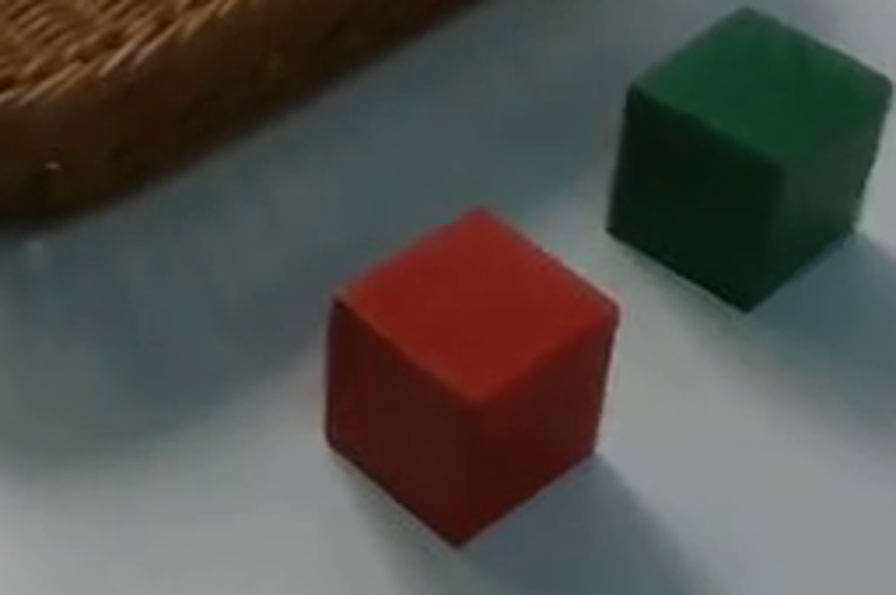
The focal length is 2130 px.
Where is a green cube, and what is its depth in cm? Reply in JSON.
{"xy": [754, 131], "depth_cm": 53.9}
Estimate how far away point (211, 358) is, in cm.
55.4
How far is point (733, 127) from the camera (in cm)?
54.0
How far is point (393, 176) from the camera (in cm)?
60.3
